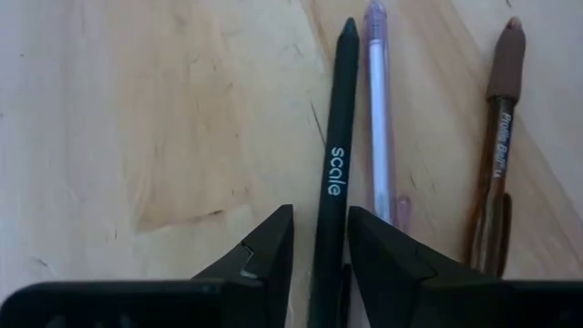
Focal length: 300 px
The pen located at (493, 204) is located 6.5 cm from the end effector's fingertips.
